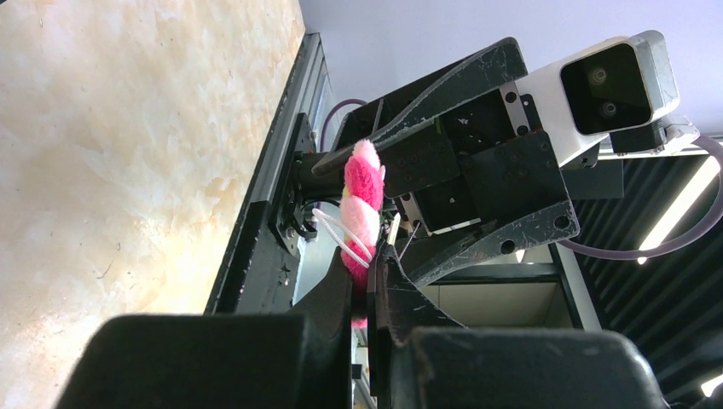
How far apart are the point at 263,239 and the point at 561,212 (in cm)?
27.0

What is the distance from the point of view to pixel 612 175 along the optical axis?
91.0cm

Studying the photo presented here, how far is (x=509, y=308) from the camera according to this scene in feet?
13.407

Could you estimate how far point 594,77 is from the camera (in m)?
0.194

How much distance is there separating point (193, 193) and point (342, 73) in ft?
1.684

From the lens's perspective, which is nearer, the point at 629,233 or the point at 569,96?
the point at 569,96

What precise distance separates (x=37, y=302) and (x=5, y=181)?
49 millimetres

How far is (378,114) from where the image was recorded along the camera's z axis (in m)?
0.203

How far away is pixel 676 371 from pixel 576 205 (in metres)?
1.830

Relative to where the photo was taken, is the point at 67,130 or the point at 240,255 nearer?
the point at 67,130

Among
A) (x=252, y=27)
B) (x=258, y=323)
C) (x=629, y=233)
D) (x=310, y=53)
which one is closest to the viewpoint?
(x=258, y=323)

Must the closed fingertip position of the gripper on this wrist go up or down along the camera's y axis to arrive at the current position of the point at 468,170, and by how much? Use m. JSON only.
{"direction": "up", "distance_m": 0.039}

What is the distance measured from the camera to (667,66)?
0.590 feet

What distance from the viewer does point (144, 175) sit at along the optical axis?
0.690 ft

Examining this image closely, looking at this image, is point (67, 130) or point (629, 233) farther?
point (629, 233)

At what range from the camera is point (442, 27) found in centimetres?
62.1

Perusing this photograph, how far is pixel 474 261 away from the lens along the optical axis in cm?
19.2

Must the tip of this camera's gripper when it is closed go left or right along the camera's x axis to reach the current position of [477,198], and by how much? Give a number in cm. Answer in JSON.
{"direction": "right", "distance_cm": 6.5}

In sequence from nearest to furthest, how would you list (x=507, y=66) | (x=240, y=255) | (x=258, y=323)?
1. (x=258, y=323)
2. (x=507, y=66)
3. (x=240, y=255)

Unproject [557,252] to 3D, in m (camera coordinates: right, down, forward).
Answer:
(2.209, 0.560, 4.266)

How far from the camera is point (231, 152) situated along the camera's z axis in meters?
0.316

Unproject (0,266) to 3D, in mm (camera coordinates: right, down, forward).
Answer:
(-136, 23, 135)

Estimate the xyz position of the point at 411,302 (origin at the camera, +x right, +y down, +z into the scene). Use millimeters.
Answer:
(11, 24, 91)

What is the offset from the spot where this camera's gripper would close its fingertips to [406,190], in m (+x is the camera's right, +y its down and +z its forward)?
(0.024, -0.028, 0.081)

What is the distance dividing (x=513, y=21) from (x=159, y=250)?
24.82 inches

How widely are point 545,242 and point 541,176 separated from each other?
3.7 cm

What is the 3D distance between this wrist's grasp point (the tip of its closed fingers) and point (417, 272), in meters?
0.040
